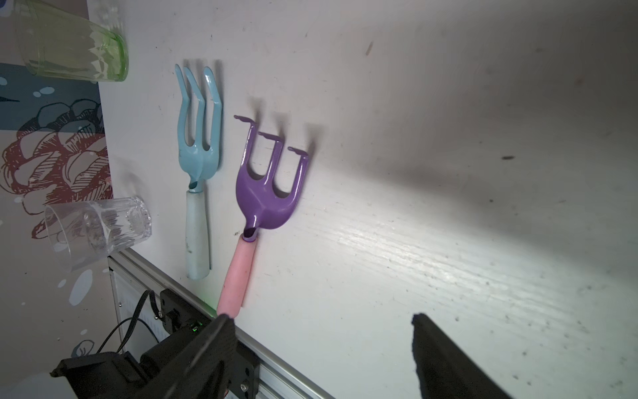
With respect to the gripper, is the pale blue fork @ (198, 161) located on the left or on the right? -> Left, that's it.
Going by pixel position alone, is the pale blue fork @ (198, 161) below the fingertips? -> No.
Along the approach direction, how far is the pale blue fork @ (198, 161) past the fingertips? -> Looks like 16.8 cm.
